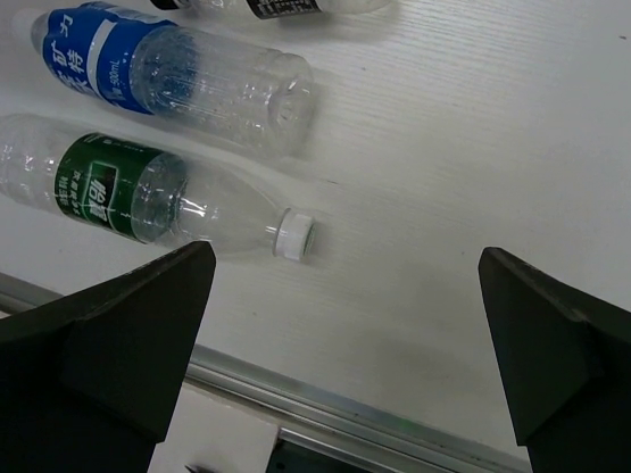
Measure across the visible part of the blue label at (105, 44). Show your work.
Actual span: about 5.8 cm
Opposite edges: (91, 95), (116, 6)
Span in pixels = sqrt((116 - 91)^2 + (95 - 6)^2) = 92 px
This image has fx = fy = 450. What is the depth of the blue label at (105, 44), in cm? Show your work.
Distance = focal length * actual span / span in pixels = 450 * 5.8 / 92 = 28.4 cm
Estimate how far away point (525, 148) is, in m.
0.297
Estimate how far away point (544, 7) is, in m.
0.284
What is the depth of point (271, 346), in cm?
34.7
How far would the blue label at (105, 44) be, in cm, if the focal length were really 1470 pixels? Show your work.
Distance = focal length * actual span / span in pixels = 1470 * 5.8 / 92 = 92.7 cm
